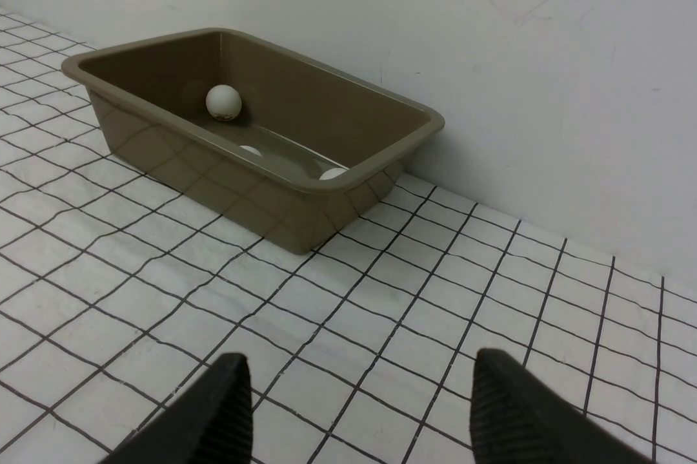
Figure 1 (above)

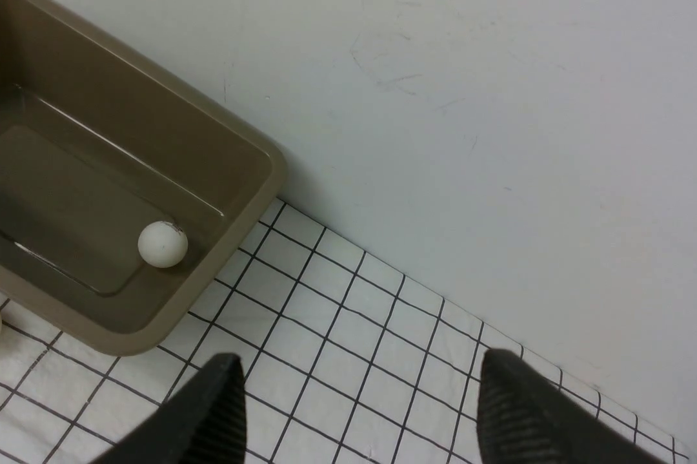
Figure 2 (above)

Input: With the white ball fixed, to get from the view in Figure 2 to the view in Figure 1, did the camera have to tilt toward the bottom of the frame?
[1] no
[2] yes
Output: [2]
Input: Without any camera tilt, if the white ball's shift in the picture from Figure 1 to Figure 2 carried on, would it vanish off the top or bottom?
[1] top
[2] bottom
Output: [2]
